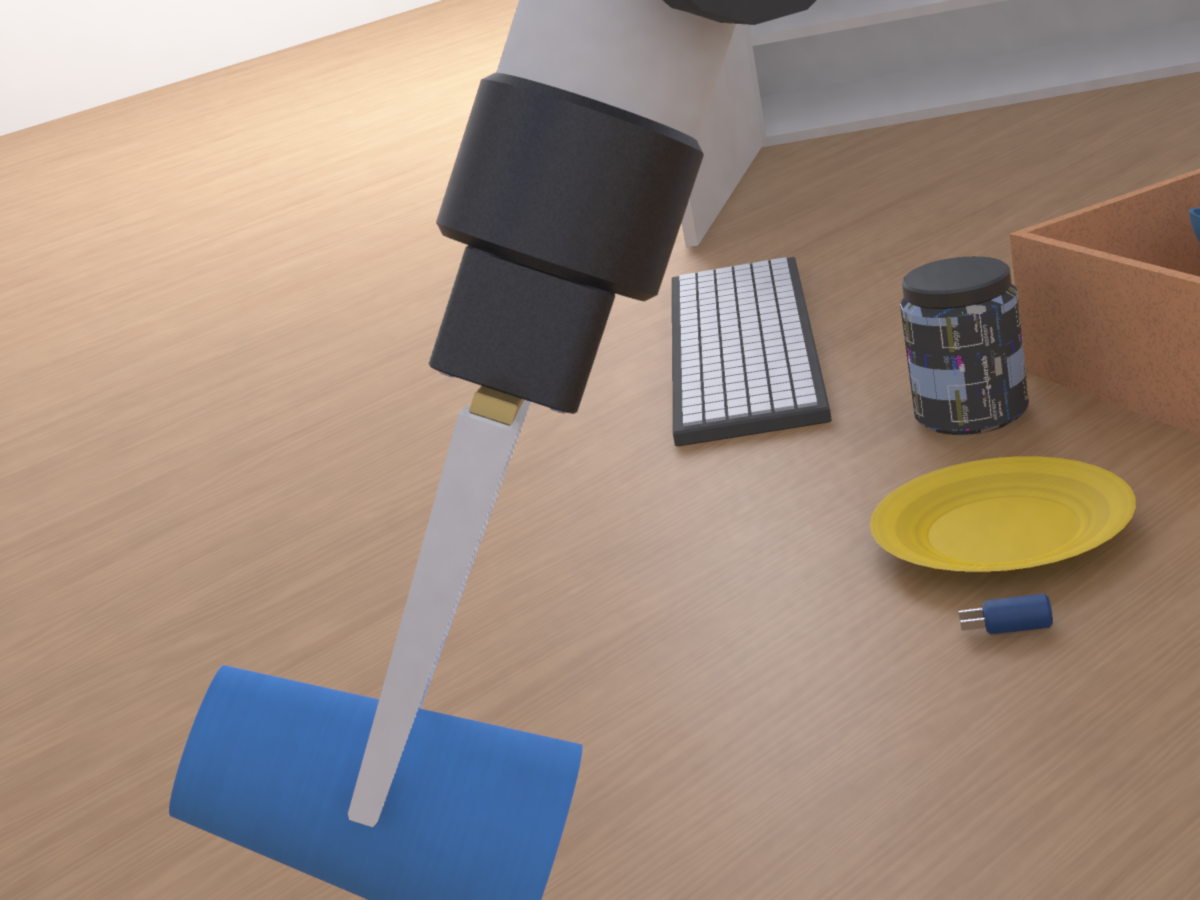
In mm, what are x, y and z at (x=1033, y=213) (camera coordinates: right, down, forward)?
(455, -248, 1912)

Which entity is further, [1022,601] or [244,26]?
[244,26]

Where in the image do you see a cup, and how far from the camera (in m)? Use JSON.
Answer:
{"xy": [433, 816], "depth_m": 0.527}

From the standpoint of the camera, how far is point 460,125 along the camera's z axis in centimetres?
291.5

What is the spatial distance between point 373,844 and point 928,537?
78.6cm

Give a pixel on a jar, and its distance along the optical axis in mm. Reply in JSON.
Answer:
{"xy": [964, 345], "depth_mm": 1380}

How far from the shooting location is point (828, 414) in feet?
4.87

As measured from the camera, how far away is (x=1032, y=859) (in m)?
0.92

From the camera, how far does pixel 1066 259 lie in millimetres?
1412

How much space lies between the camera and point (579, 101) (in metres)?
0.50

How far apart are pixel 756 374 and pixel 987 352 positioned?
0.818ft

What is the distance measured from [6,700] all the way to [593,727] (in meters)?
0.46

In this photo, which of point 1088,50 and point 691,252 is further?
point 1088,50

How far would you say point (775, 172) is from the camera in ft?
7.44

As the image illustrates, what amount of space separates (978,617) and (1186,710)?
0.520ft

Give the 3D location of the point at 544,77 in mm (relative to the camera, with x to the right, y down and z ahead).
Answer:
(-15, -103, 506)

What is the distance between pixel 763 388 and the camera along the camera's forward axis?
1.54 metres

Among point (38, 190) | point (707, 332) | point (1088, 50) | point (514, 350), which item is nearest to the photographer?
point (514, 350)

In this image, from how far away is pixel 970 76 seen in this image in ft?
8.21
